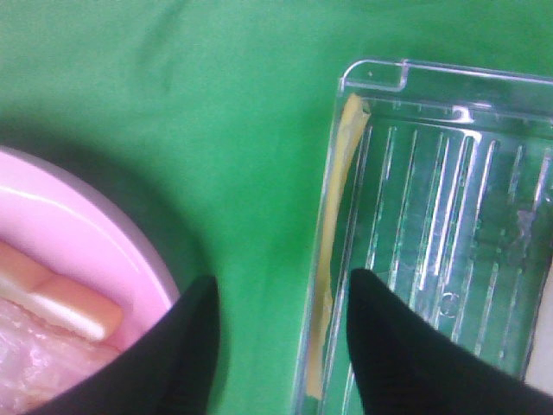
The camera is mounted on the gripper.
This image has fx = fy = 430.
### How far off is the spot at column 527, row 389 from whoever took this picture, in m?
0.064

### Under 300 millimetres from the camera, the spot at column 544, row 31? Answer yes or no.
Yes

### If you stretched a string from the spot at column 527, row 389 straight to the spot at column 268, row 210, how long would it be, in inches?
5.8

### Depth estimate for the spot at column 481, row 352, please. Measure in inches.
8.2

